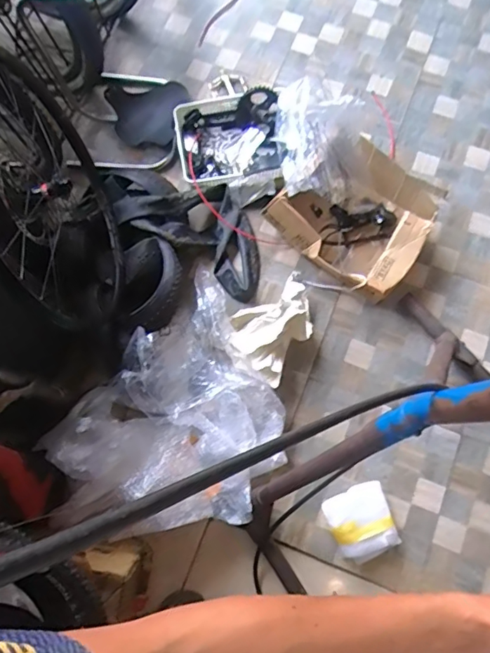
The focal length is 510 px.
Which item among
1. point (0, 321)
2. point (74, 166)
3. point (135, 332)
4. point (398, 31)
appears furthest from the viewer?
point (398, 31)

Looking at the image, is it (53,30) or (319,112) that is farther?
(53,30)

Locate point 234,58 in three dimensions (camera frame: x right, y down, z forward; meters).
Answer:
(-0.032, -0.830, 1.572)

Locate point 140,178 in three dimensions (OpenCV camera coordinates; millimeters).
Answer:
(-278, -394, 1353)

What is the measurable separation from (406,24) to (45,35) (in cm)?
110.1

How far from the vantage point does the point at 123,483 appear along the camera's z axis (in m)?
1.11

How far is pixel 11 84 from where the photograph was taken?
105.6cm

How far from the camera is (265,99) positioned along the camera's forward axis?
4.652ft

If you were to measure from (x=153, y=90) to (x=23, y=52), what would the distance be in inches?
19.92

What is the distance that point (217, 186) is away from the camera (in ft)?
4.50

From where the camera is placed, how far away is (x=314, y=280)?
1.37m

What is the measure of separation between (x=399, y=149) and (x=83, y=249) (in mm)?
920

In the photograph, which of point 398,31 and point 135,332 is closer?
point 135,332

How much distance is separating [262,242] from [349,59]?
0.66m

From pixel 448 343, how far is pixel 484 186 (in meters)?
0.56

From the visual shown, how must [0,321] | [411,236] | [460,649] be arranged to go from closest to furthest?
1. [460,649]
2. [0,321]
3. [411,236]

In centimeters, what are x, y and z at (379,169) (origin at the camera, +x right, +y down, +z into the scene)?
(35.3, -41.2, 133.3)

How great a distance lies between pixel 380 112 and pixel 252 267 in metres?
0.62

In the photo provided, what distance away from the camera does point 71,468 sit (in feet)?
3.44

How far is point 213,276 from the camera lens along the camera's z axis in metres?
1.31

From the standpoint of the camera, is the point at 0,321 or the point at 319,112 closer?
the point at 0,321

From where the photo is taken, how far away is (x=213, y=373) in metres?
1.23

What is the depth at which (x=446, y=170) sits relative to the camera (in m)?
1.43
